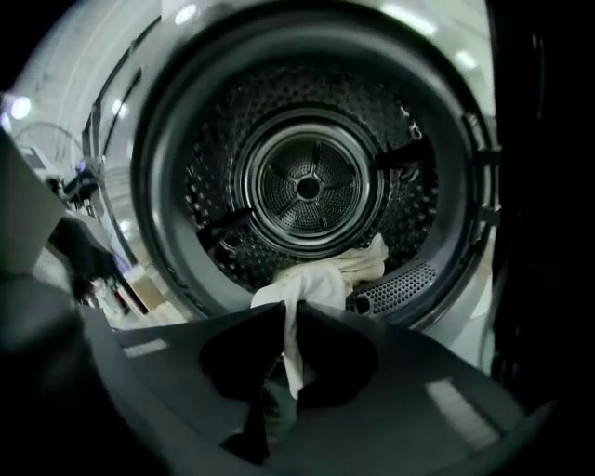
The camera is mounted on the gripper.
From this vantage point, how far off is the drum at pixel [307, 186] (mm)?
544

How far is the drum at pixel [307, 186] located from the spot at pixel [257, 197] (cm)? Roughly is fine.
21

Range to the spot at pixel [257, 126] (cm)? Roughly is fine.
43

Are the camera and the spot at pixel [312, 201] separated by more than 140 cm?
no

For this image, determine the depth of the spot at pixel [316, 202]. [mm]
559

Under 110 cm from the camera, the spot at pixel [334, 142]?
yes

